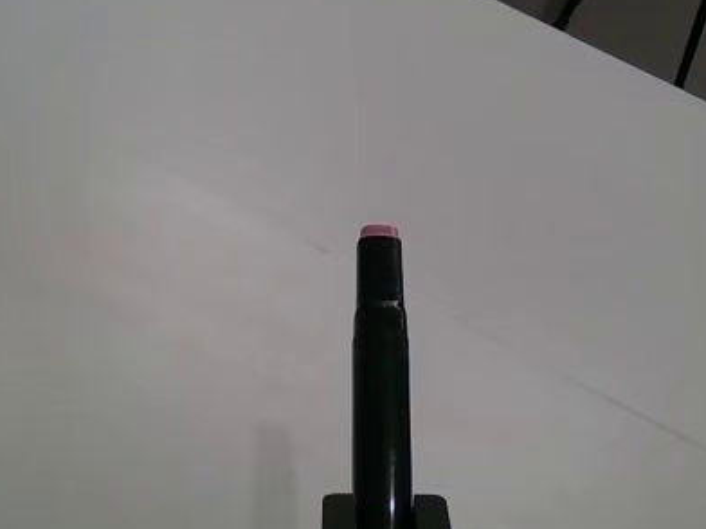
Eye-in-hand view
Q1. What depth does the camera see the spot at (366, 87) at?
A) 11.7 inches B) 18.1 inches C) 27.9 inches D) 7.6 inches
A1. B)

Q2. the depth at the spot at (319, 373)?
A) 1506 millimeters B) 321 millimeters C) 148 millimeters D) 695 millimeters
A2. B)

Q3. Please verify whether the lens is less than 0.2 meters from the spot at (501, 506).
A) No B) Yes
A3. A)

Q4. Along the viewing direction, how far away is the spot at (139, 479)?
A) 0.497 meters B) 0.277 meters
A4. B)

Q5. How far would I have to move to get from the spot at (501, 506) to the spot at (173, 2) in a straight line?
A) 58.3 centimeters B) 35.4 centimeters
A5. B)

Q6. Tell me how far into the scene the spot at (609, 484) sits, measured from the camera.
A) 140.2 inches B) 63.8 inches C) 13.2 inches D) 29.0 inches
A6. C)

